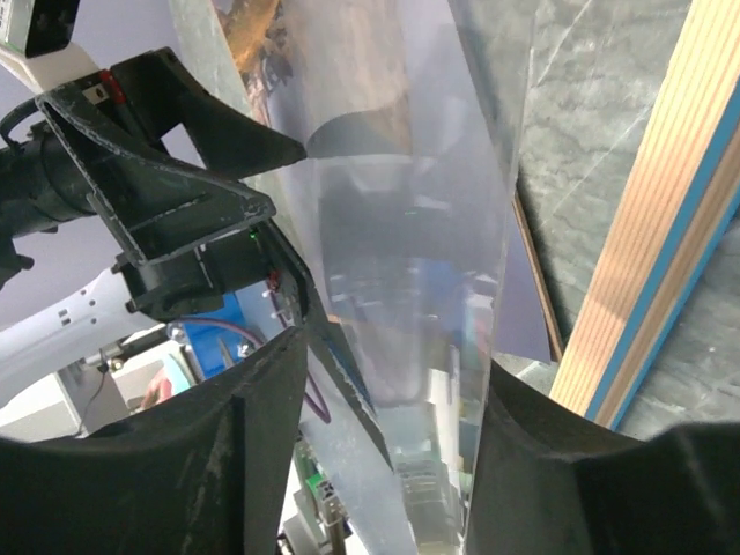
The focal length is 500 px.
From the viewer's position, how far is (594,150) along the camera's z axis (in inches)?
6.04

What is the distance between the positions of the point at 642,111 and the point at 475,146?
0.235 ft

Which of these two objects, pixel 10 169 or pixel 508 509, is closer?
pixel 508 509

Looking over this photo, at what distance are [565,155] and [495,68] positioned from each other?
0.041 m

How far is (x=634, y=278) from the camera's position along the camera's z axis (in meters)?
0.132

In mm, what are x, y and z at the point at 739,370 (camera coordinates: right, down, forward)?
(105, 27, 137)

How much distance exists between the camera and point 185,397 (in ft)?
0.307

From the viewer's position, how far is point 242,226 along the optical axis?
0.294 m

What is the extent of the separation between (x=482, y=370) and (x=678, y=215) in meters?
0.061

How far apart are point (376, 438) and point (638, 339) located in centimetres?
36.8

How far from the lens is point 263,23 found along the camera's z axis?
35.4 cm

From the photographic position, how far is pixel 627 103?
0.452 ft

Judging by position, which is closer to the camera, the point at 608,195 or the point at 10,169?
the point at 608,195

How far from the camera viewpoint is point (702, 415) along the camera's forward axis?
15.3cm

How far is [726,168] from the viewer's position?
0.370 feet

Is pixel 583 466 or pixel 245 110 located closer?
pixel 583 466

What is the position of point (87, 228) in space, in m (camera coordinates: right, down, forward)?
(-0.425, -0.074, 0.772)
